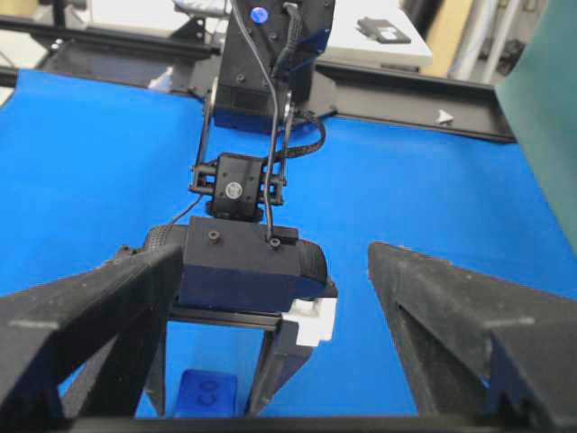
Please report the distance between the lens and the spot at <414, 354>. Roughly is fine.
The spot at <414, 354> sits about 13 cm away.
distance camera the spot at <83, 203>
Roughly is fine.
Maybe 57 cm.
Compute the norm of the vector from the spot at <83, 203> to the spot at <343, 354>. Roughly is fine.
Around 29 cm.
